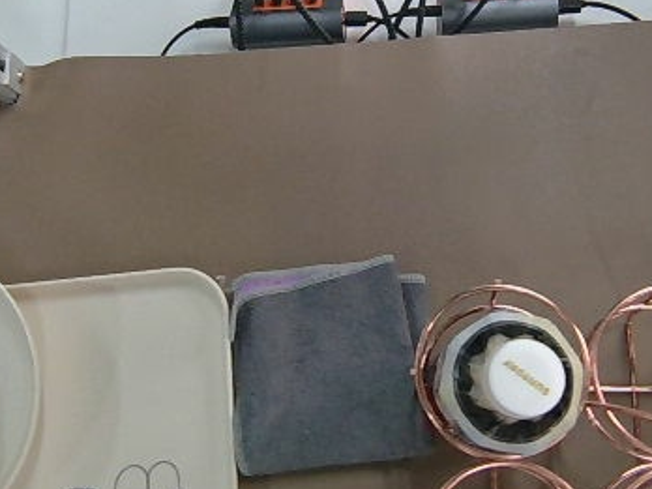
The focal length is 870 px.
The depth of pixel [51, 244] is 60 cm.
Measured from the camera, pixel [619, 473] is 52 cm away.
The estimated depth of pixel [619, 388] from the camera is 53 cm.
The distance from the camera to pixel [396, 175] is 58 cm.
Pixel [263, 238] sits 58 cm from the camera.
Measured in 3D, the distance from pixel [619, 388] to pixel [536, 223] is 12 cm.
